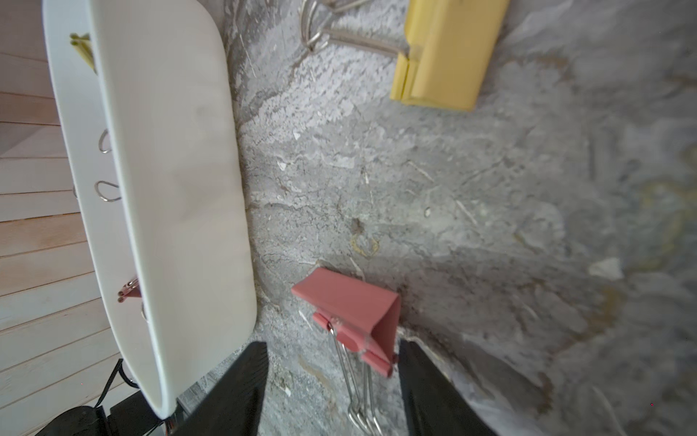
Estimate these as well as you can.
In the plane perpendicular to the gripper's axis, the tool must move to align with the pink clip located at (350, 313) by 0.2 in right and 0.5 in up.
